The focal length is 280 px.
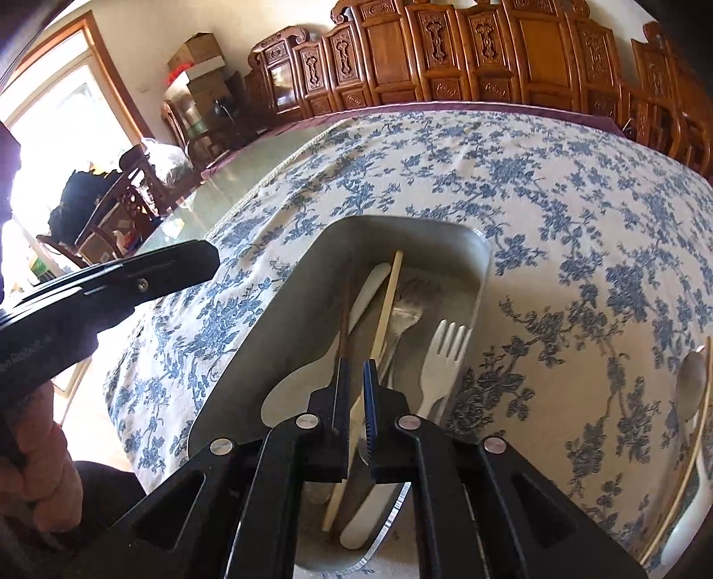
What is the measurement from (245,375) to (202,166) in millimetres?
1694

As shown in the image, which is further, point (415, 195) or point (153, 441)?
point (415, 195)

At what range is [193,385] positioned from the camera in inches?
8.65

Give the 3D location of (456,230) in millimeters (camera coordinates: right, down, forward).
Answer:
(67, -46, 168)

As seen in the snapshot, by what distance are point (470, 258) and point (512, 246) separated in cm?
7.0

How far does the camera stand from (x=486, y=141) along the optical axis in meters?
0.341

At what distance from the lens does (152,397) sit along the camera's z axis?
0.227 m

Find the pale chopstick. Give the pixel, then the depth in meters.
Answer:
(388, 303), 0.182 meters

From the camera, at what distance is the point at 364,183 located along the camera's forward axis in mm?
336

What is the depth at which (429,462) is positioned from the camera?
60 millimetres

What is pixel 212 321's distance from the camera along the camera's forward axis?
268 millimetres

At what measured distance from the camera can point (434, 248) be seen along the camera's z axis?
7.51 inches

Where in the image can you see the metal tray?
(484, 263)

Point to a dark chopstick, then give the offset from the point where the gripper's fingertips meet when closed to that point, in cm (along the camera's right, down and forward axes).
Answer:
(344, 321), offset (-0.9, -2.1, 7.6)

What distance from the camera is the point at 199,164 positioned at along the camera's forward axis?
1.323m

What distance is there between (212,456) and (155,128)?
229.3 centimetres

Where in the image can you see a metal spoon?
(691, 379)

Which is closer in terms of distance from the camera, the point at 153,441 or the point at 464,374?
the point at 464,374

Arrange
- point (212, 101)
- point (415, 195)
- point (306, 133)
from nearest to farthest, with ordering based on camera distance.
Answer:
point (415, 195) < point (306, 133) < point (212, 101)

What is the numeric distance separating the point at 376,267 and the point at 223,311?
168 millimetres

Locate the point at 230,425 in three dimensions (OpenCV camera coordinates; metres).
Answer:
(-0.079, 0.079, 0.148)
